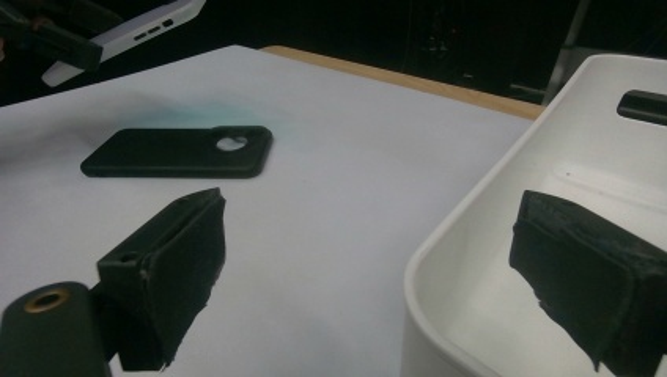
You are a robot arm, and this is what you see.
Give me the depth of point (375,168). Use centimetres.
Roughly 30.1 centimetres.
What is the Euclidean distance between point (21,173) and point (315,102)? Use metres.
That's roughly 0.300 metres.
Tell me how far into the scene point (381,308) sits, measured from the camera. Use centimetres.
Approximately 19.1 centimetres.
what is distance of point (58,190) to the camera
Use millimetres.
I'd estimate 289 millimetres.
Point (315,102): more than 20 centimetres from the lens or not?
yes
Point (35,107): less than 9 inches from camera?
no
